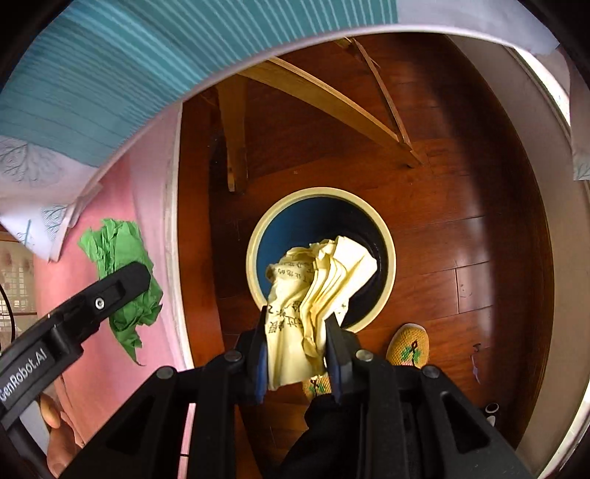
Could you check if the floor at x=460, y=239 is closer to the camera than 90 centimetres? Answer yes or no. yes
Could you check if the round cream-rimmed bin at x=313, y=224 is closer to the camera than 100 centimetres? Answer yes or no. yes
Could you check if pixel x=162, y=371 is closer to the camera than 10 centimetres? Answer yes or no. yes
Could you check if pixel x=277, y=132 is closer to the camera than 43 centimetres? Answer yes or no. no
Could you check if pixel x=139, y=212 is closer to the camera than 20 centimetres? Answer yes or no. no
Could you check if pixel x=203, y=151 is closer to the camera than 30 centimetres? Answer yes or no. no
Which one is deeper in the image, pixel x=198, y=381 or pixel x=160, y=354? pixel x=160, y=354
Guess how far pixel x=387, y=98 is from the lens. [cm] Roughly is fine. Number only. 38
